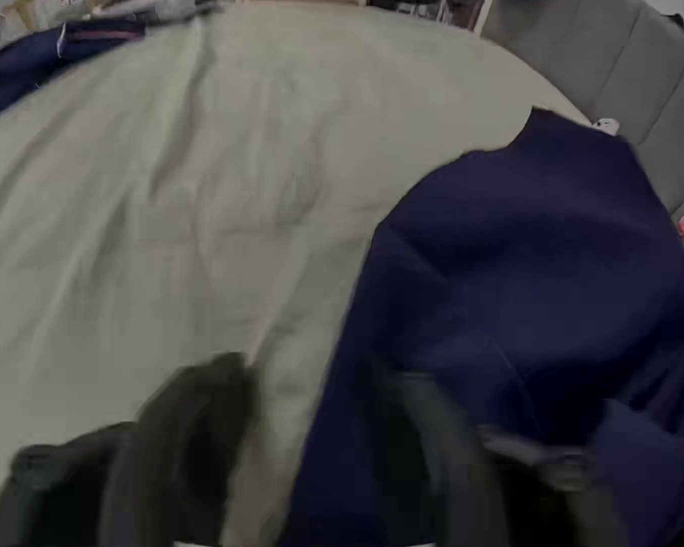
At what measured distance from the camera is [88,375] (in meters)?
0.087

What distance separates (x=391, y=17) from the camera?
37.4cm

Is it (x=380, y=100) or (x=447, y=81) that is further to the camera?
(x=447, y=81)

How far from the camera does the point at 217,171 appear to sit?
137 millimetres

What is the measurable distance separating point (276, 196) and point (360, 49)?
0.824 feet

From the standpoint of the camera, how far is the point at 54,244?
0.332 ft

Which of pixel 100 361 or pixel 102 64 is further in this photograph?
pixel 102 64

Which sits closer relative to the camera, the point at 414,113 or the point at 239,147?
the point at 239,147

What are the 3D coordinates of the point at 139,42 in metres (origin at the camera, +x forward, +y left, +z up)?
(0.214, 0.250, 0.289)

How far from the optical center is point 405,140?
0.183 metres

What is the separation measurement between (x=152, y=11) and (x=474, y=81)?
554 mm

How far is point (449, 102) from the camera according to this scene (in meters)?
0.229

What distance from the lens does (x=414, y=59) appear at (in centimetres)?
27.1

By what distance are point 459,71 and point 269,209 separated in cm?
32.8

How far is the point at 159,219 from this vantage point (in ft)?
0.352

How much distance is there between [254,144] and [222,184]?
0.112ft

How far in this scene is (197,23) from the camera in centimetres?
25.2

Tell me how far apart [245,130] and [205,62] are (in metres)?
0.135

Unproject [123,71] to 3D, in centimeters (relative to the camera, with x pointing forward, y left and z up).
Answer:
(17.6, 21.5, 19.9)

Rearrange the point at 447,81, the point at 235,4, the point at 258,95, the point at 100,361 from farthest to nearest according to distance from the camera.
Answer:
the point at 235,4 > the point at 447,81 > the point at 258,95 > the point at 100,361

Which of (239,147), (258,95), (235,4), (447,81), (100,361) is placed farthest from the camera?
(235,4)

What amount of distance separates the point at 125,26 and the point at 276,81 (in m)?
0.359

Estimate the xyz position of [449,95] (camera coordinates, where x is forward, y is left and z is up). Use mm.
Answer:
(238, -114, 174)
